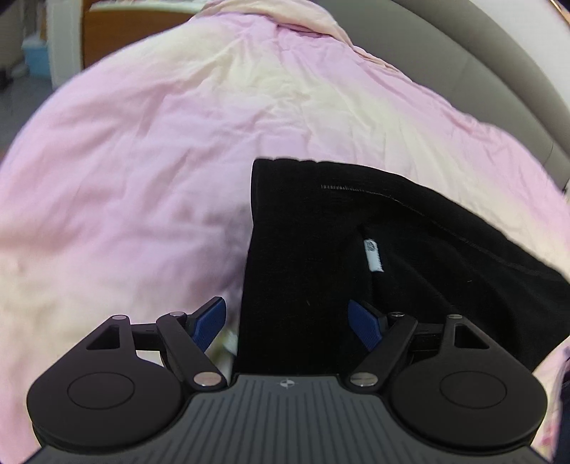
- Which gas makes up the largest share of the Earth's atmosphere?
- Nitrogen makes up the largest share of the Earth's atmosphere.
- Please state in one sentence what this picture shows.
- The picture shows a dark piece of fabric lying on a pale pink and cream cloth, with a black gripper in the foreground.
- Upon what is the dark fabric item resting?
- The dark fabric item is resting on a pink and cream cloth.
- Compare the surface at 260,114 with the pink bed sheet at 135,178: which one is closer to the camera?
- the pink bed sheet at 135,178
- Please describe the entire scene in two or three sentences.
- A dark, folded piece of fabric with a small white tag lies on a rumpled cloth in soft pink and cream tones. The black fingers of a gripper extend into view along the bottom edge. The background is blurred, with a brown area at the upper left and grey areas at the upper corners.
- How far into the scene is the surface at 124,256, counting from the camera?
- 19.1 centimeters
